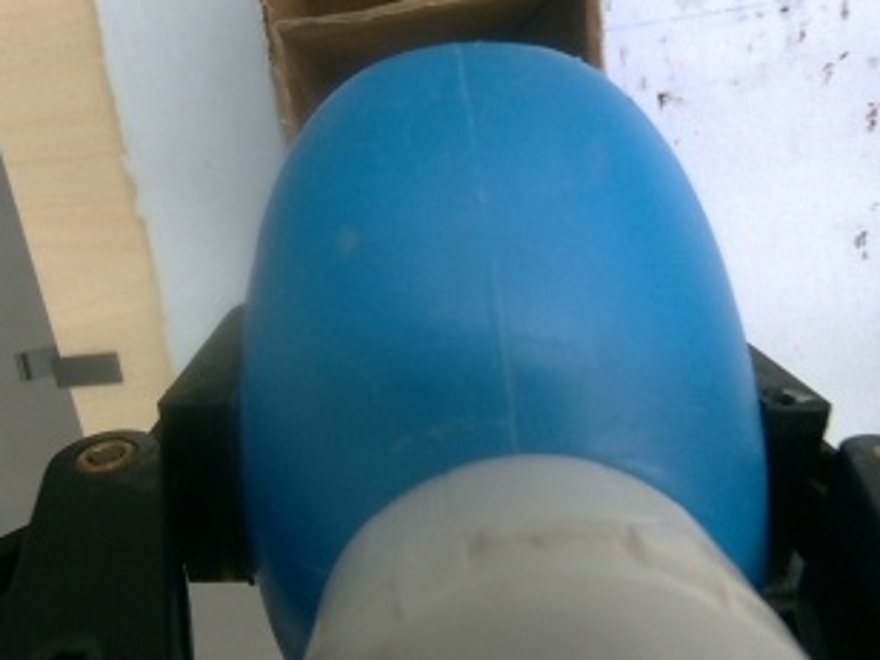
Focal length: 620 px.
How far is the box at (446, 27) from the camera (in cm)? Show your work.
Real span ≈ 10.0 cm
Endpoints: (269, 56), (599, 3)
Apparent span = √((599 - 269)² + (56 - 3)²) = 334 px
Distance from the camera = focal length · real span / apparent span = 620 · 10.0 / 334 = 18.6 cm
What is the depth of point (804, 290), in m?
0.365
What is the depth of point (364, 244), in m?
0.072
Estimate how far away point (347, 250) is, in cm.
7.3
